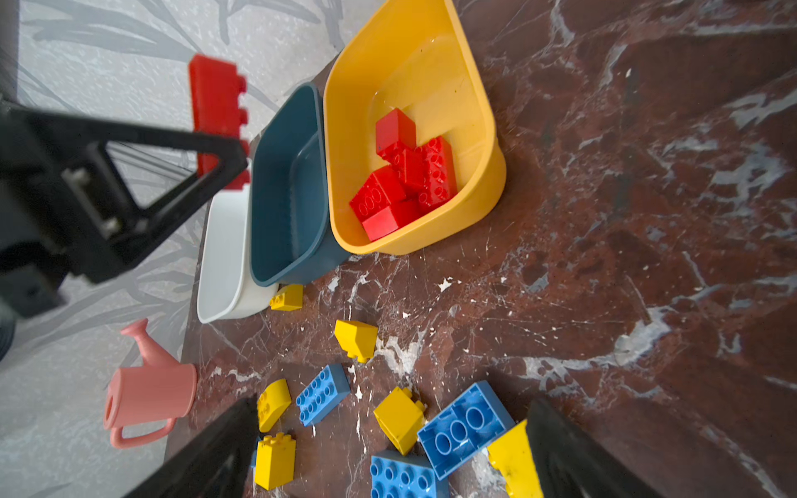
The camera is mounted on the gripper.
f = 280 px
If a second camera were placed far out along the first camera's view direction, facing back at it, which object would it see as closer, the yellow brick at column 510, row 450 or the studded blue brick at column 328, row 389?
the studded blue brick

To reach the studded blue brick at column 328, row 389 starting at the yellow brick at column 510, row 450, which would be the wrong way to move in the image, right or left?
right

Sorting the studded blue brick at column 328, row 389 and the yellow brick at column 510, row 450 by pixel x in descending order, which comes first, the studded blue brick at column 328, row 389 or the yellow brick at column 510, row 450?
the yellow brick

